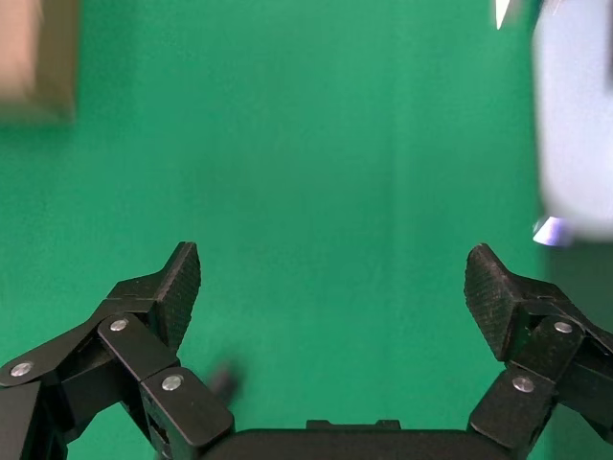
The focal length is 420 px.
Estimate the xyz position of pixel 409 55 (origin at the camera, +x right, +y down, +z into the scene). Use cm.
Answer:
(7.0, -11.9, 28.3)

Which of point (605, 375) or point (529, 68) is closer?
point (605, 375)

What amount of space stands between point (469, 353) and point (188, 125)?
253 millimetres

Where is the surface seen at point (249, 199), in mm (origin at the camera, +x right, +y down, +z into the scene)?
(-39, -21, 290)

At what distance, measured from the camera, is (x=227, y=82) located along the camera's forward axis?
289 mm

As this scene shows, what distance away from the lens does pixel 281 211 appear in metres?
0.290

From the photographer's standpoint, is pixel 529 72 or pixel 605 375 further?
pixel 529 72

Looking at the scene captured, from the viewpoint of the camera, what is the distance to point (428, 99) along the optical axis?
0.931ft

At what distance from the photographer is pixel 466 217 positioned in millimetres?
286

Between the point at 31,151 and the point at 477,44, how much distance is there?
32.0cm

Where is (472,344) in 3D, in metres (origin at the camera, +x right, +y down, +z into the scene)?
(0.116, 0.080, 0.289)

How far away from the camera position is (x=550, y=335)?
0.102 metres

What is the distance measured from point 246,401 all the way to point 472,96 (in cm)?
26.4

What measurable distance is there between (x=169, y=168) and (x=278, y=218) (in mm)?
84

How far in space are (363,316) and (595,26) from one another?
0.822ft

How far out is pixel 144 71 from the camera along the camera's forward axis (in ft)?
0.951

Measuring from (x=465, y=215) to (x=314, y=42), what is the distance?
0.157 metres

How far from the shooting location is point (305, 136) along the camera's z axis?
0.943 ft

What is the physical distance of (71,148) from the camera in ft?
0.963

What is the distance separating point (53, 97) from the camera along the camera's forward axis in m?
0.282

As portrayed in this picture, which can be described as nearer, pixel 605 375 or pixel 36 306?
pixel 605 375
